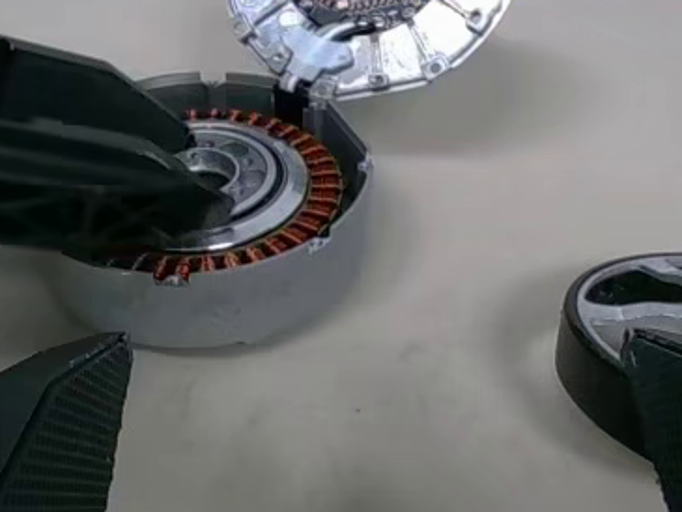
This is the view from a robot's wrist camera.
Estimate, in the real 3D scene, the distance from the spot at pixel (316, 92) to the spot at pixel (479, 6). Use a full sentence. In the real scene, the spot at pixel (316, 92) and the spot at pixel (479, 6) are separated by 5.2 centimetres, point to point.
closer to camera: the spot at pixel (479, 6) or the spot at pixel (540, 447)? Use a full sentence. In the depth comparison of the spot at pixel (479, 6) and the spot at pixel (540, 447), the closer one is the spot at pixel (540, 447).
the spot at pixel (576, 464) further than 7 centimetres from cam
Answer yes or no. Yes.
